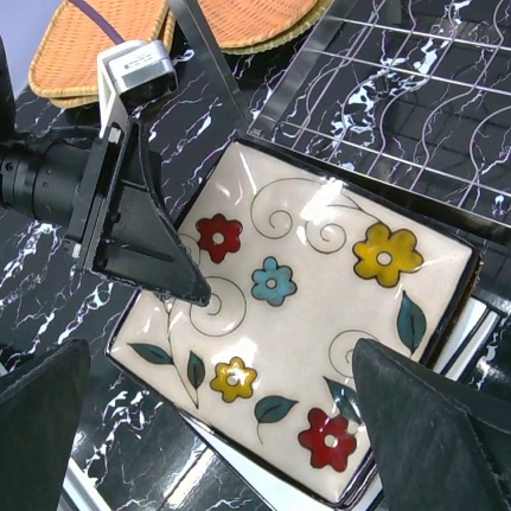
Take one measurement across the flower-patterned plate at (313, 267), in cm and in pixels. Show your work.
Physical span: about 21.8 cm
Opposite edges: (225, 438), (354, 188)
Apparent span = sqrt((354 - 225)^2 + (438 - 188)^2) = 281 px
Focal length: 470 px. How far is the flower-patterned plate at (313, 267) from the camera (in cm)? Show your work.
Distance = focal length * physical span / apparent span = 470 * 21.8 / 281 = 36.5 cm
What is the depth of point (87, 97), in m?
0.592
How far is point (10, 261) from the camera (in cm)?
58.7
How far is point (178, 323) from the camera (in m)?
0.372
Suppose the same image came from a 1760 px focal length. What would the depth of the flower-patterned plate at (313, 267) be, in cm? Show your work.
Distance = focal length * physical span / apparent span = 1760 * 21.8 / 281 = 136.5 cm
